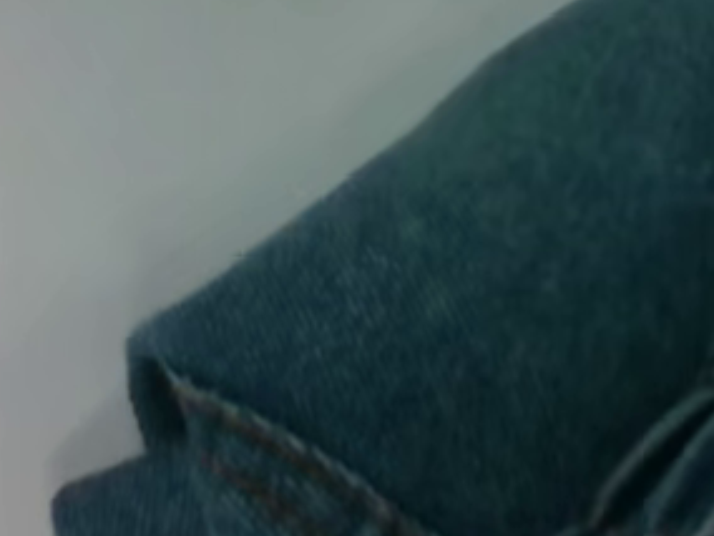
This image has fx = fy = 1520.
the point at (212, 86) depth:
19.2 centimetres
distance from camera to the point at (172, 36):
19.2 centimetres
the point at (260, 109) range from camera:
19.4 centimetres
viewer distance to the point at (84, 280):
18.3 centimetres
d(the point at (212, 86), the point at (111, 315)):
3.1 centimetres
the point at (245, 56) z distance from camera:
19.5 centimetres
